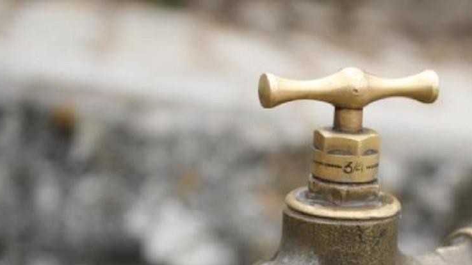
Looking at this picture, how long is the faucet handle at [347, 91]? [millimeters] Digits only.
46
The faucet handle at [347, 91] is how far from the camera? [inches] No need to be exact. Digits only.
18
